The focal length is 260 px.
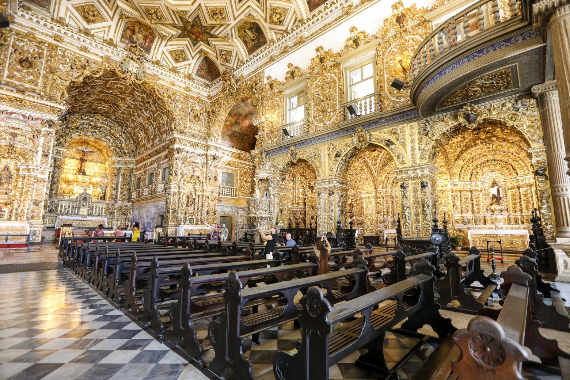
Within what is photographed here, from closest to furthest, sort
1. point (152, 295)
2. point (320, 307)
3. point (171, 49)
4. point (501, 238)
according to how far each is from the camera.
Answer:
point (320, 307)
point (152, 295)
point (501, 238)
point (171, 49)

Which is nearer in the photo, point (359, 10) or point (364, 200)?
point (359, 10)

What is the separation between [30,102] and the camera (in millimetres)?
12383

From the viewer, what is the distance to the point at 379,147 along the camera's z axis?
439 inches

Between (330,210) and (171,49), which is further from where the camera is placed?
(171,49)

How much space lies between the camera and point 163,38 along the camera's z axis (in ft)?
52.6

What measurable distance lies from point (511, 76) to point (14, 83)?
19108 millimetres

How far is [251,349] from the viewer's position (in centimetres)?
302

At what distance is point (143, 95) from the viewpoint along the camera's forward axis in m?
17.2

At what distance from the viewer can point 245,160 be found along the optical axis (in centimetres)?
2073

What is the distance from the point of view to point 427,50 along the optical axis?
7422 mm

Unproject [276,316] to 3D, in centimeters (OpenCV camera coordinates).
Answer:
(-10, 142, 292)

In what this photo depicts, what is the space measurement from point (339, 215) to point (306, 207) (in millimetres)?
8465

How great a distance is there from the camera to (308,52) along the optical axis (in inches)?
507

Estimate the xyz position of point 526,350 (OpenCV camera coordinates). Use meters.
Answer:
(0.94, 0.63, 1.01)

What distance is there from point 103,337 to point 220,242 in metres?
5.19

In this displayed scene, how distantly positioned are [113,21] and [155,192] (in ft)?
33.8

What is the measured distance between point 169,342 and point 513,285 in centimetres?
363

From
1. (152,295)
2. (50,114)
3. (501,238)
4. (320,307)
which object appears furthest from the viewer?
(50,114)

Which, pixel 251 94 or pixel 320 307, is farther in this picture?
pixel 251 94

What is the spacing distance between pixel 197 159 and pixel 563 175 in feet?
56.2

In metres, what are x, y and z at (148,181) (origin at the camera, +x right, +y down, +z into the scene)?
(-10.36, -0.68, 19.72)

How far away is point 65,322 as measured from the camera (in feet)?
12.0
